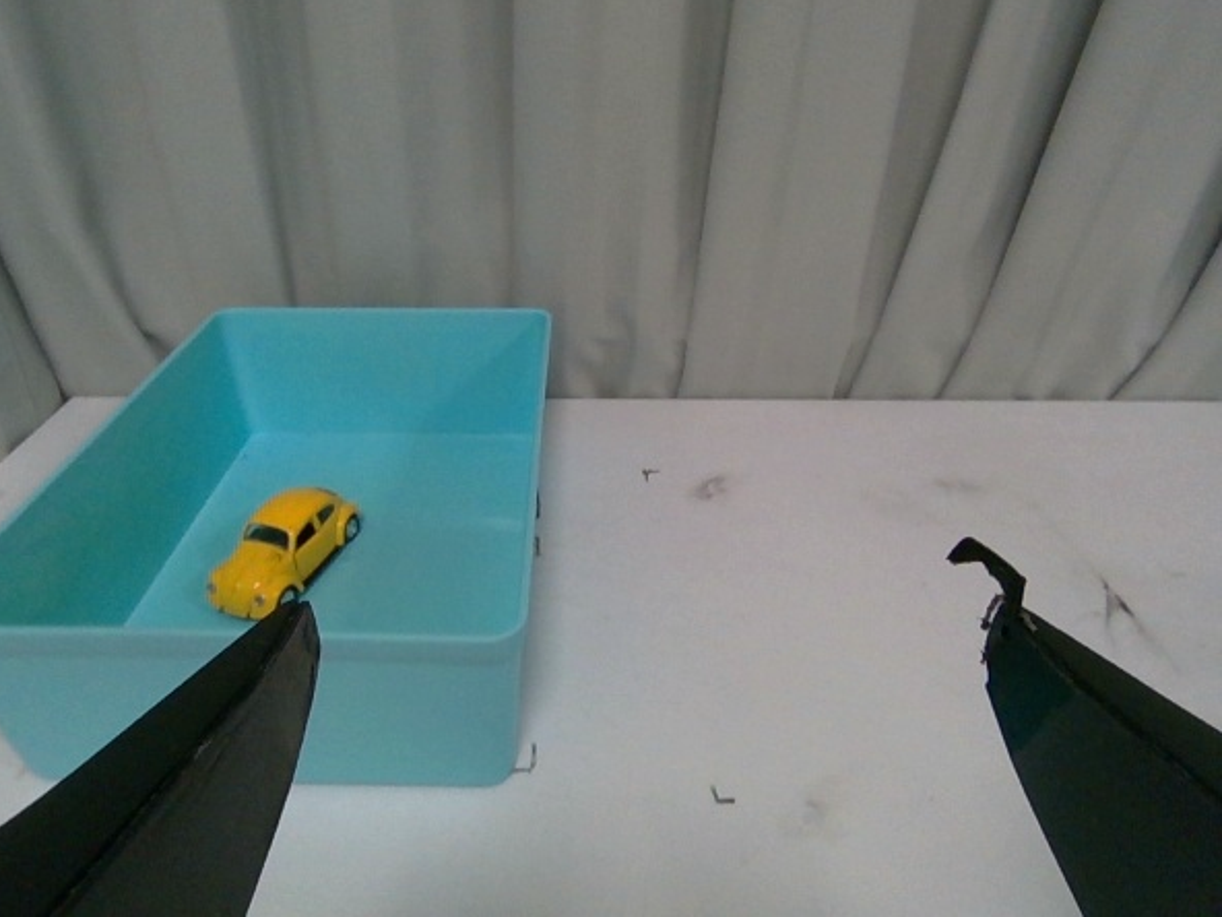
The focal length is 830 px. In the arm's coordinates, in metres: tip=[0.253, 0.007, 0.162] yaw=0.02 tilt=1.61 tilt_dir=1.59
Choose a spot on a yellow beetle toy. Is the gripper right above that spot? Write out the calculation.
Yellow beetle toy: at (283, 548)
Where the gripper would land: below the picture
Gap right in the picture: about -0.156 m
Gap up in the picture: about 0.292 m
Picture right, in the arm's axes = (cos(yaw), sin(yaw)) = (cos(0.02), sin(0.02)) = (1.000, 0.020)
Picture up, in the arm's axes = (-sin(yaw), cos(yaw)) = (-0.020, 1.000)
Move = gap right * picture right + gap up * picture up = -0.156 * (1.000, 0.020) + 0.292 * (-0.020, 1.000) = (-0.162, 0.289) m
New position = tip + move = (0.253, 0.007) + (-0.162, 0.289) = (0.091, 0.296) m
Length of the move = sqrt((-0.162)^2 + 0.289^2) = 0.331 m
Lined up (within 0.02 m)? 0.331 >= 0.02, so no
